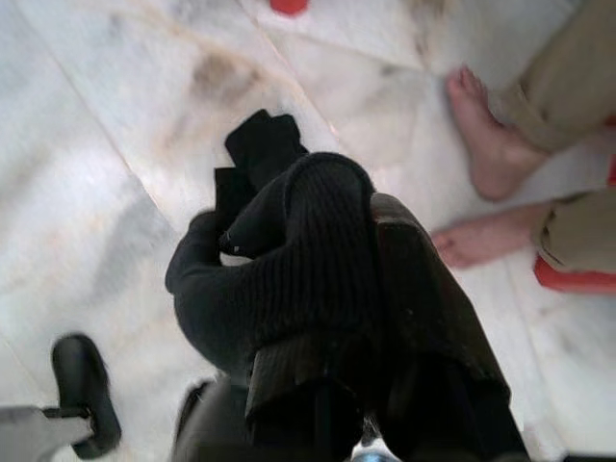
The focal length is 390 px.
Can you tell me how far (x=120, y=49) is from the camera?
663 millimetres

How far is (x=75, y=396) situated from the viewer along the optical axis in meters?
0.592

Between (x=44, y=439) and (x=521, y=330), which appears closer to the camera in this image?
(x=44, y=439)

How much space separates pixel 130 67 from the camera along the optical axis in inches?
26.04

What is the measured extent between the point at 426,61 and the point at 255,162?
1.208 feet

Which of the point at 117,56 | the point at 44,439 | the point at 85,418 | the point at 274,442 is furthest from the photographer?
the point at 117,56

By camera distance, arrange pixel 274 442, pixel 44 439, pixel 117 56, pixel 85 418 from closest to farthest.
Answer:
pixel 274 442, pixel 44 439, pixel 85 418, pixel 117 56

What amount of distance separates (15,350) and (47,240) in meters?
0.181

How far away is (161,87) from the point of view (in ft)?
2.174

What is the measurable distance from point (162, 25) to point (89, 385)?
0.605 metres

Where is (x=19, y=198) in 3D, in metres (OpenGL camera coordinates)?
(-0.470, 0.046, -0.634)

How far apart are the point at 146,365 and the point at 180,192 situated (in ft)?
0.938

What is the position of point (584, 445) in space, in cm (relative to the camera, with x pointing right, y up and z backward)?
(49.5, -38.9, -69.1)

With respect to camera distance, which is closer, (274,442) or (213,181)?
(274,442)

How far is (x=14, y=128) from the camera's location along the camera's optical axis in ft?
2.107

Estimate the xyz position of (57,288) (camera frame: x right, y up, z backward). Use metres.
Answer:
(-0.404, -0.099, -0.628)

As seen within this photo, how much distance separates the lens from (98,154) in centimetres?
64.8

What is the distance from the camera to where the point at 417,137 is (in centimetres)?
69.3

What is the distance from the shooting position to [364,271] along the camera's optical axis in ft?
0.201

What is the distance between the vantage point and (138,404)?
625 mm

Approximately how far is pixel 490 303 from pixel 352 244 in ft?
2.358

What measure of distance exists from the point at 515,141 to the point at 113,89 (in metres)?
0.672

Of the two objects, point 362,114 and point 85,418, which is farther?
point 362,114
